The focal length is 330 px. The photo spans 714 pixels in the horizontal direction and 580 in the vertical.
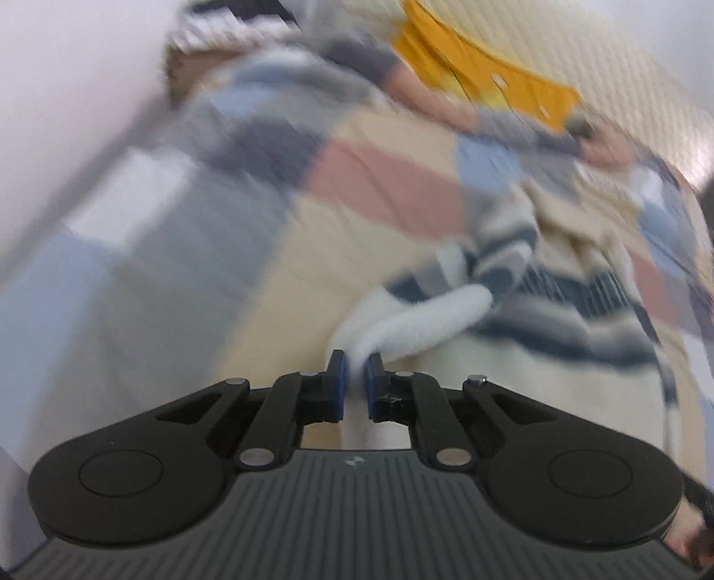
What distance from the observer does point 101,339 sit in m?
0.24

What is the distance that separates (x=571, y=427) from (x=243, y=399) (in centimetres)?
8.8

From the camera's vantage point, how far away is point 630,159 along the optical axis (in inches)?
28.06

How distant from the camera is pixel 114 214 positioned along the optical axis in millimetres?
336

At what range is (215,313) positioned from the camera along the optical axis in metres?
0.29

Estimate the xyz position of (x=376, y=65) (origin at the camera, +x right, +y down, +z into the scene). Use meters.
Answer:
(0.043, -0.469, 0.618)

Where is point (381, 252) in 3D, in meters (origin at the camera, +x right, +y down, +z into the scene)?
(0.028, -0.033, 0.394)

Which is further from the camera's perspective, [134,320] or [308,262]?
[308,262]

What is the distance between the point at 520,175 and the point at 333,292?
53.5cm

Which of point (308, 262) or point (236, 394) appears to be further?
point (308, 262)

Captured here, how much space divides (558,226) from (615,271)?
5.80 inches

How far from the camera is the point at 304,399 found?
0.315ft

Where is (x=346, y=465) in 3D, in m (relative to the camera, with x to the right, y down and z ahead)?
(-0.002, 0.036, 0.058)

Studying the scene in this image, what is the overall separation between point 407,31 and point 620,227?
81.5 centimetres

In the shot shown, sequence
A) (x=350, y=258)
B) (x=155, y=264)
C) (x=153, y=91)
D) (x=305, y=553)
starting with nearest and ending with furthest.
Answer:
(x=305, y=553)
(x=155, y=264)
(x=350, y=258)
(x=153, y=91)

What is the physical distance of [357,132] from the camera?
1.847 feet

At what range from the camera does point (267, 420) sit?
75mm

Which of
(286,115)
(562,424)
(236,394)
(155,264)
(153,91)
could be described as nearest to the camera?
(562,424)

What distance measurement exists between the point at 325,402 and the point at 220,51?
109.4 cm

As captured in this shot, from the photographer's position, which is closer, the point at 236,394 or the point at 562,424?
the point at 562,424

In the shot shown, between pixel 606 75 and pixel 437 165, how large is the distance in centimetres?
95.4

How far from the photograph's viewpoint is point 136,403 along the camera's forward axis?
22.0cm

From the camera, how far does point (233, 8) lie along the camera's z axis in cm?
79.8
